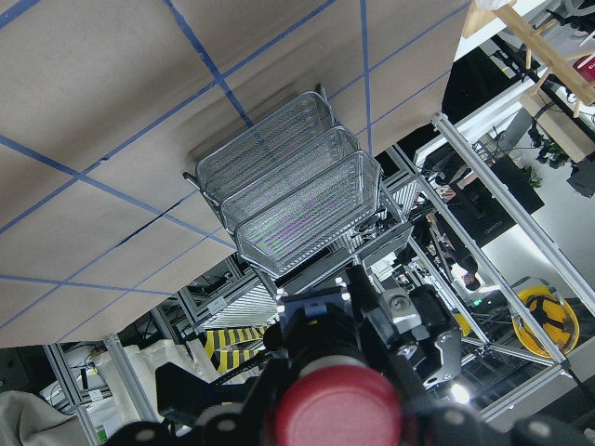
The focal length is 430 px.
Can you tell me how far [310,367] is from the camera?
0.132 meters

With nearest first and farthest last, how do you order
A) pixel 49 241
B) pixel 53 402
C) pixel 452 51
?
pixel 49 241
pixel 452 51
pixel 53 402

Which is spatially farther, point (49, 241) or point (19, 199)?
point (49, 241)

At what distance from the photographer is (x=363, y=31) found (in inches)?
27.36

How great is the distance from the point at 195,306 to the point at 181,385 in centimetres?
180.1

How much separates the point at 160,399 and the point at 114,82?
1.291 ft

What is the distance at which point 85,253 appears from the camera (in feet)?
2.626

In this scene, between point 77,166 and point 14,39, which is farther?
point 77,166

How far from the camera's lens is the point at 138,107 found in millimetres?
559

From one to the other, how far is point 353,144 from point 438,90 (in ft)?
1.649

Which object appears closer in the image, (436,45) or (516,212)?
(436,45)

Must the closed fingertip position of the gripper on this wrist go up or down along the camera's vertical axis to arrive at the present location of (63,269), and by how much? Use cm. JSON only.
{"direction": "down", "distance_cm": 3.1}

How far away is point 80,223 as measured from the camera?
711 millimetres

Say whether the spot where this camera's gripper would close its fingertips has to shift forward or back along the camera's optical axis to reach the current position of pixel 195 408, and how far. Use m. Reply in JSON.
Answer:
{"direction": "forward", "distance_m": 0.079}

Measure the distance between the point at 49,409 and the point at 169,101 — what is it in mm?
2094

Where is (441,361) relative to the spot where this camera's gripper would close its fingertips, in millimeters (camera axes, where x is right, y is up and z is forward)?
(52, -6, 37)

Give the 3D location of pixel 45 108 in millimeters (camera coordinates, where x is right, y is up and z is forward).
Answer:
(-286, 127, 477)

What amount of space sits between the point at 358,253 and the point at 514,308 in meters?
0.724

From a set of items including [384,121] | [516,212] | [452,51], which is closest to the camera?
[452,51]

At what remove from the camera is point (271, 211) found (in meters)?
0.731

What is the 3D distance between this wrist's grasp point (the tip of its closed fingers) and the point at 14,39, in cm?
42.8

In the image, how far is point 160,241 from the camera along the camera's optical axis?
3.091 feet

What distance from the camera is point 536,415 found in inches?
4.22

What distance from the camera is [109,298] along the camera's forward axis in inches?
41.50

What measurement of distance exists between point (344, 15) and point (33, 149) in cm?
45.9

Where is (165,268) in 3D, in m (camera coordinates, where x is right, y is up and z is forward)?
(-0.346, -0.117, 1.097)

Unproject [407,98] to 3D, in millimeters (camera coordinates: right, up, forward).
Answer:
(256, 300, 1038)
